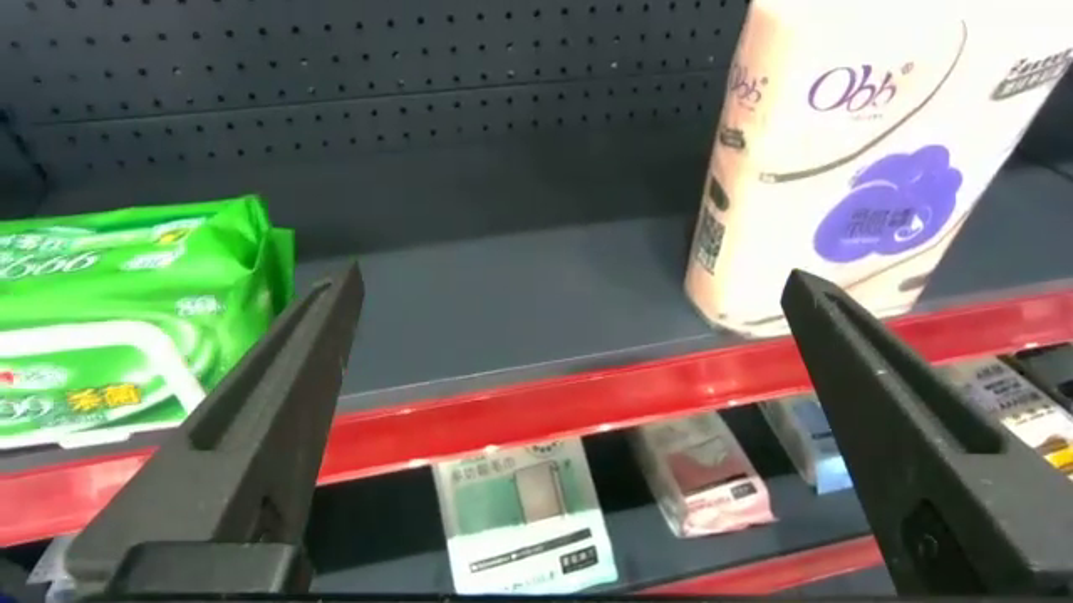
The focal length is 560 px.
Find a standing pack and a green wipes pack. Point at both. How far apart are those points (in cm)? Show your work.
Standing pack: at (847, 151), depth ~ 25.9 cm
Green wipes pack: at (116, 335), depth ~ 23.2 cm
Offset across the image ~ 33.1 cm
Depth offset = 25.9 - 23.2 = 2.7 cm
Total distance = sqrt(offset across the image**2 + depth offset**2) = sqrt(33.1**2 + 2.7**2) = 33.2 cm
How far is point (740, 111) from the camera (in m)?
0.278
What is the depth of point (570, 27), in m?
0.479
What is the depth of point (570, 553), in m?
0.592
